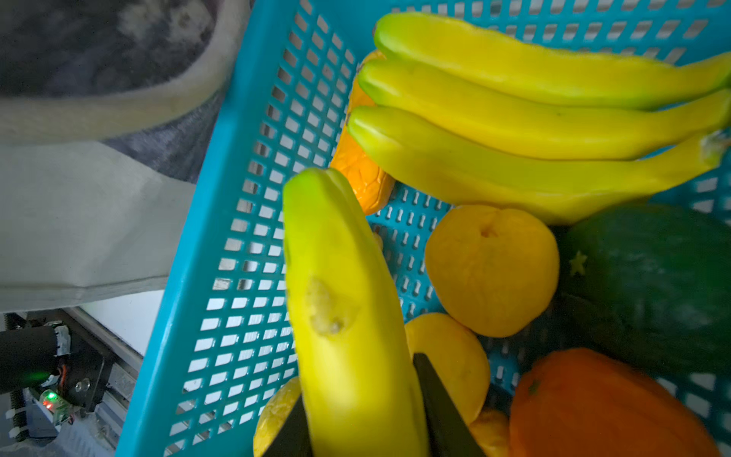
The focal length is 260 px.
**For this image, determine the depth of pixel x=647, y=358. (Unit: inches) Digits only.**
4.0

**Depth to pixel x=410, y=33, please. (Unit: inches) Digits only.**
5.7

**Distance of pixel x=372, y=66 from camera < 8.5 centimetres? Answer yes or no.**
No.

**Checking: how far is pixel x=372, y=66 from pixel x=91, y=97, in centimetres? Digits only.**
11.7

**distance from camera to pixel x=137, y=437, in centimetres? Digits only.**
12.7

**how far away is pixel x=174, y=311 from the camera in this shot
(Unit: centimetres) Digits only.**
12.9

